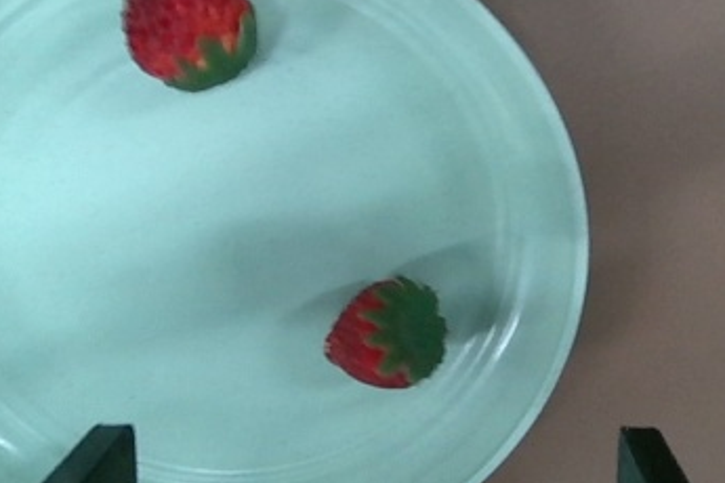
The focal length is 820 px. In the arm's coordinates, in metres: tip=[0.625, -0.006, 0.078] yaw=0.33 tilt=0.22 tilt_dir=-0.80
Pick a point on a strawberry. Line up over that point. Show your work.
Strawberry: pixel (188, 17)
Spot straight below the gripper: (369, 275)
Offset right in the image ≈ -0.041 m
Offset up in the image ≈ 0.080 m
Image right, in the arm's axes = (cos(yaw), sin(yaw)) = (cos(0.33), sin(0.33)) = (0.946, 0.324)
Image up, in the arm's axes = (-sin(yaw), cos(yaw)) = (-0.324, 0.946)
Move = offset right × image right + offset up × image up = -0.041 × (0.946, 0.324) + 0.080 × (-0.324, 0.946) = (-0.065, 0.062) m
Goal = tip + move = (0.625, -0.006) + (-0.065, 0.062) = (0.560, 0.056) m
Distance to move = √((-0.065)² + 0.062²) = 0.090 m
Already lined up (within 0.02 m)? 0.090 ≥ 0.02, so no
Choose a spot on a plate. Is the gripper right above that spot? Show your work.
Plate: pixel (61, 244)
Spot straight below the gripper: (369, 275)
Offset right in the image ≈ -0.086 m
Offset up in the image ≈ 0.015 m
Image right, in the arm's axes = (cos(yaw), sin(yaw)) = (cos(0.33), sin(0.33)) = (0.946, 0.324)
Image up, in the arm's axes = (-sin(yaw), cos(yaw)) = (-0.324, 0.946)
Move = offset right × image right + offset up × image up = -0.086 × (0.946, 0.324) + 0.015 × (-0.324, 0.946) = (-0.086, -0.014) m
Goal = tip + move = (0.625, -0.006) + (-0.086, -0.014) = (0.539, -0.020) m
Distance to move = √((-0.086)² + (-0.014)²) = 0.087 m
Lined up (within 0.02 m)? 0.087 ≥ 0.02, so no
